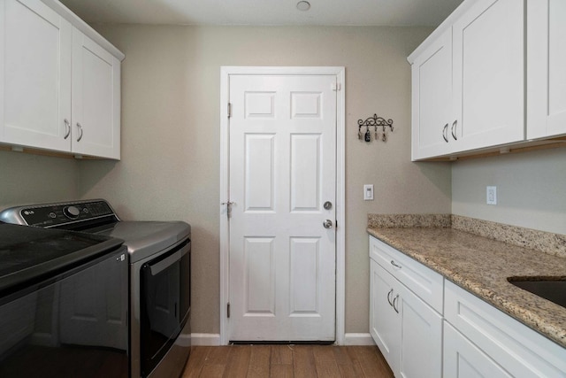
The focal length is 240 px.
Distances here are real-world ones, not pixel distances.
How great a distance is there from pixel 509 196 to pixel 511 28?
912mm

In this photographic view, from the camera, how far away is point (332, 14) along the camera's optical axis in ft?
5.90

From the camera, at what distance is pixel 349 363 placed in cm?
172

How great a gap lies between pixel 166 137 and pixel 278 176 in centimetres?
93

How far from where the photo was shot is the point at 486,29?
1207 millimetres

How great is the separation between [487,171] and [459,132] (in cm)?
44

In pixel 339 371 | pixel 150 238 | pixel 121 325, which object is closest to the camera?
pixel 121 325

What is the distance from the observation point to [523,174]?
1.38m

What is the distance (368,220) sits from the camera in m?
1.95

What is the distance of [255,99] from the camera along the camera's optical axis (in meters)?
1.91

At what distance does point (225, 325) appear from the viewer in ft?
6.25

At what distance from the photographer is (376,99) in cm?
194

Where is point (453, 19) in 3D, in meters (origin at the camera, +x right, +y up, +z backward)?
(0.99, 0.98, -1.42)

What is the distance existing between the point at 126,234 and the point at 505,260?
1893 millimetres

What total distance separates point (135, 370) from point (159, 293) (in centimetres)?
34

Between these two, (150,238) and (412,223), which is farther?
(412,223)

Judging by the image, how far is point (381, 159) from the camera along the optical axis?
1948mm

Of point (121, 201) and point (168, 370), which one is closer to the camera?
point (168, 370)

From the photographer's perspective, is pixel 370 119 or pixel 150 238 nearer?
pixel 150 238

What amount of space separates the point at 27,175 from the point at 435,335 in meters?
2.46

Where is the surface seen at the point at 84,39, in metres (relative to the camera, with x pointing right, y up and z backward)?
(-1.25, 0.94, -1.54)

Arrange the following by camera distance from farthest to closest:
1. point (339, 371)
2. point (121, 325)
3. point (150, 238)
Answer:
point (339, 371) > point (150, 238) > point (121, 325)

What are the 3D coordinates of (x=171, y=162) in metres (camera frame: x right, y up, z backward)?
(-0.88, 0.21, -1.93)
